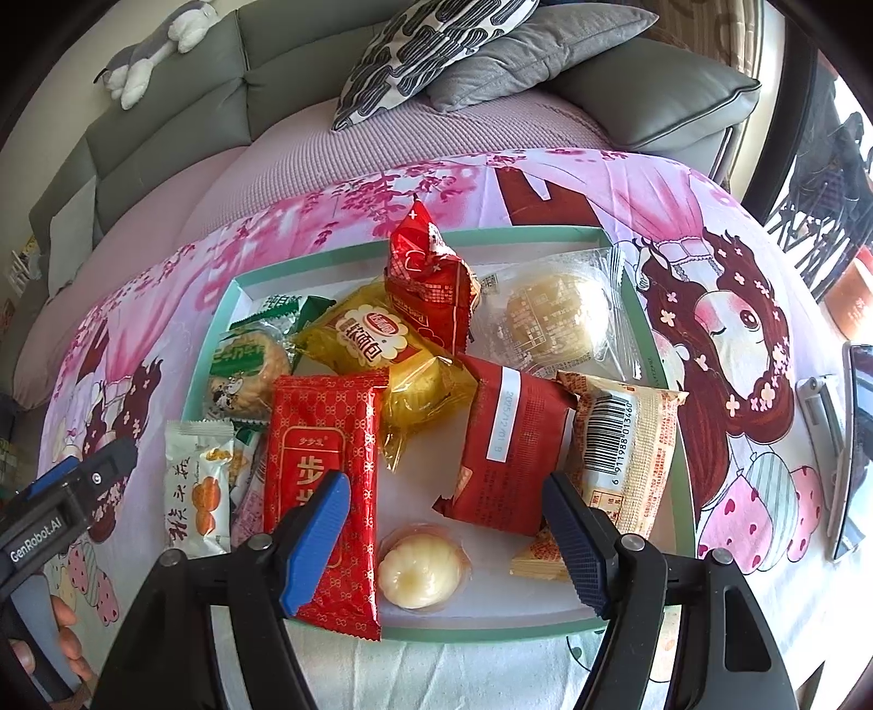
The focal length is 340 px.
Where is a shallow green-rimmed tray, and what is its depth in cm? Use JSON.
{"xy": [339, 256], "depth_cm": 22.3}
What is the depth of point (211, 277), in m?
0.28
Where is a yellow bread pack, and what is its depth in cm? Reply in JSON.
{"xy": [381, 349], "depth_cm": 14.9}
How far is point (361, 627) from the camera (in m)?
0.11
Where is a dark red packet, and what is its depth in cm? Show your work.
Location: (507, 437)
Endpoints: (492, 527), (519, 372)
Apparent size = sqrt((519 - 492)**2 + (527 - 372)**2) = 157 px
True size ~ 6.7 cm
Depth = focal length * true size / apparent size = 340 * 6.7 / 157 = 14.5 cm
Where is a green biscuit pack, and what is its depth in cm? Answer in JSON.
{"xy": [245, 366], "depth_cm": 15.8}
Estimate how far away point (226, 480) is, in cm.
15.0
